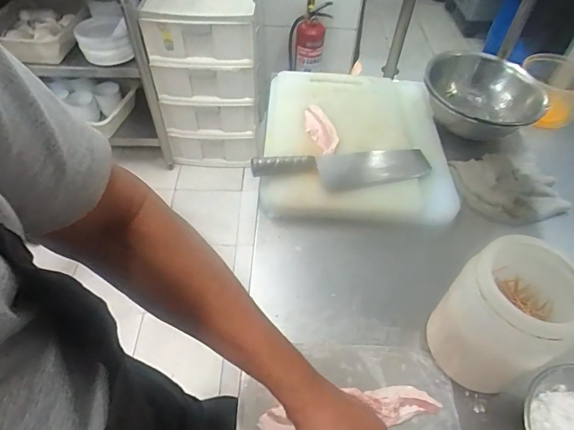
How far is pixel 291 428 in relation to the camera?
1.567 feet

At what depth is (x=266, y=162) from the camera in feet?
2.220

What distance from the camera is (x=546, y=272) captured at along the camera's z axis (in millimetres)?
457

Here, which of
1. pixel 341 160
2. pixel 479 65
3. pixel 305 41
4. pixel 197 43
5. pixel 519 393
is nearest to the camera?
pixel 519 393

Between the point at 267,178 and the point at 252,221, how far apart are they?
3.604 ft

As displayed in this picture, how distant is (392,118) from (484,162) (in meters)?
0.234

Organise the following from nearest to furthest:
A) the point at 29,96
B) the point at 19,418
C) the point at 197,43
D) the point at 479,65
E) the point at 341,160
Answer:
the point at 19,418 → the point at 29,96 → the point at 341,160 → the point at 479,65 → the point at 197,43

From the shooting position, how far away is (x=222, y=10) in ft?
4.561

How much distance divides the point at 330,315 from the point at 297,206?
0.193 meters

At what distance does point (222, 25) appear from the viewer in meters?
1.384

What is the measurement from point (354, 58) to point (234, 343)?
1893 millimetres

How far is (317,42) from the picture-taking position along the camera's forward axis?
5.668ft

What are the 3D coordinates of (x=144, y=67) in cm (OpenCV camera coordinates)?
(-53.3, -55.3, 151.5)

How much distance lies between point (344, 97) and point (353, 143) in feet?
0.398

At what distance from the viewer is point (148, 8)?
1455mm

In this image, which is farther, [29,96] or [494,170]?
[494,170]

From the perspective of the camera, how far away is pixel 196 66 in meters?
1.510

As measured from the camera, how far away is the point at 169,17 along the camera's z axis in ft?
4.604

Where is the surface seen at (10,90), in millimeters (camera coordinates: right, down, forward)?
(-161, -73, 238)

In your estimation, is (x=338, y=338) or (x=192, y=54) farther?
(x=192, y=54)

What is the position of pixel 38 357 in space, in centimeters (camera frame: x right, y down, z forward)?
(-14.2, 8.1, 23.7)

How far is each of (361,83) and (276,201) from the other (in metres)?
0.384

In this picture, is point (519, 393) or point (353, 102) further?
point (353, 102)
